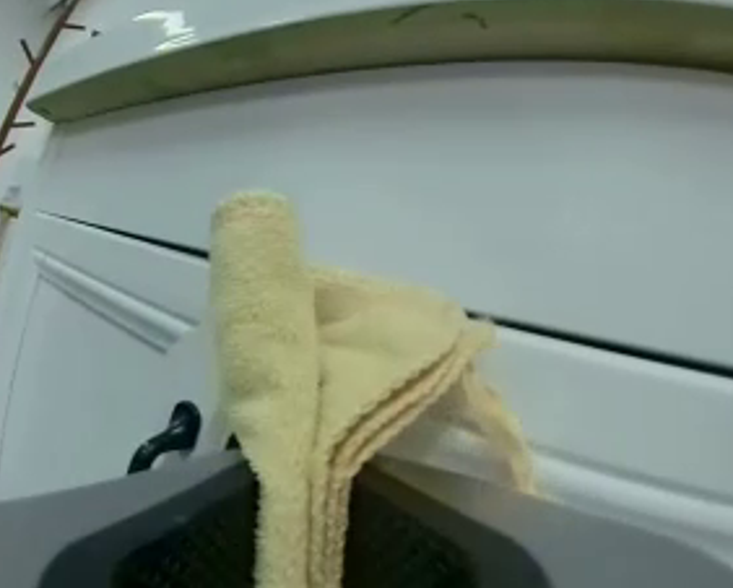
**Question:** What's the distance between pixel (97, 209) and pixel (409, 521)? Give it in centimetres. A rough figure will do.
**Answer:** 27 centimetres

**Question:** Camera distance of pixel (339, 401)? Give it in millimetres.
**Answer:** 98 millimetres

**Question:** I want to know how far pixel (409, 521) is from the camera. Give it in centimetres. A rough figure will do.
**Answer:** 8 centimetres

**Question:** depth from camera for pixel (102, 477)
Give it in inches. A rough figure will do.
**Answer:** 7 inches

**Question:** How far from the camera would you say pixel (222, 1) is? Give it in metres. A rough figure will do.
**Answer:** 0.16 metres

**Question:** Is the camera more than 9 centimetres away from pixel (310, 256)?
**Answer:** yes

